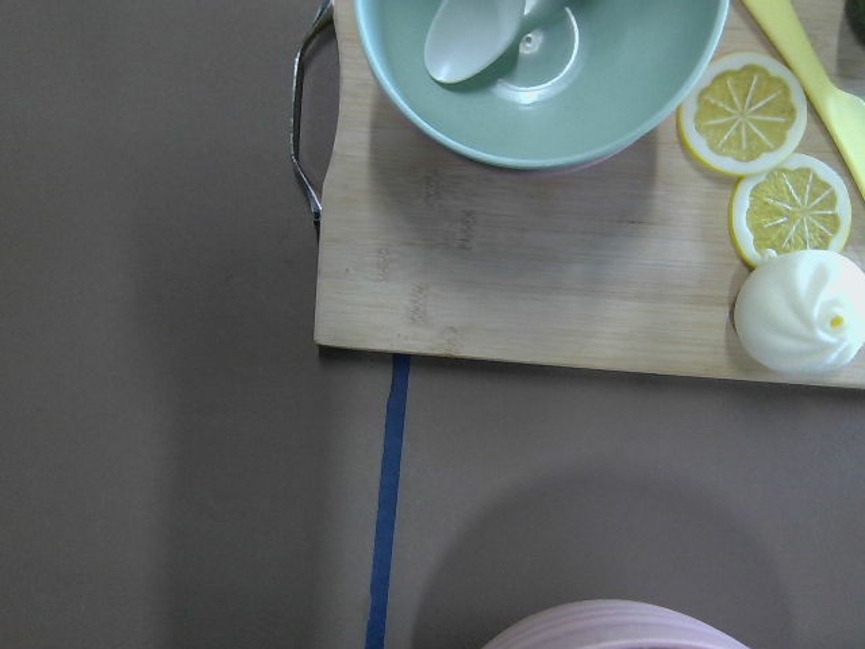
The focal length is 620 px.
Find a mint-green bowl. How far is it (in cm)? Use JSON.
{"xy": [599, 73], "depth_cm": 27.3}
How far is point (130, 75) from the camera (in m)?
0.313
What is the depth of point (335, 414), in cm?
32.2
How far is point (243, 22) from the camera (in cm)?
30.9
